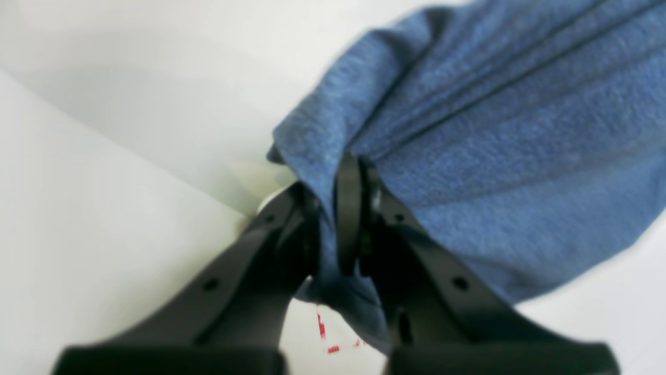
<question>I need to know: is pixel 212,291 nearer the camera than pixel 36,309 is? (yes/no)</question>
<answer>Yes</answer>
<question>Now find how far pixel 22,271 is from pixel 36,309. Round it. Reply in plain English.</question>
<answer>~5 cm</answer>
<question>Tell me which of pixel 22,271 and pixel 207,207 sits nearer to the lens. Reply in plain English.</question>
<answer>That's pixel 22,271.</answer>
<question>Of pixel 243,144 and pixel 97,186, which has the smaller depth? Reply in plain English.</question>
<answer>I'd say pixel 97,186.</answer>
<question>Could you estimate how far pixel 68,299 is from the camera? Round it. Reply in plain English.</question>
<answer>Close to 41 cm.</answer>
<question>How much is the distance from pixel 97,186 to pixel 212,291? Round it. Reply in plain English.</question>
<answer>Just about 59 cm.</answer>
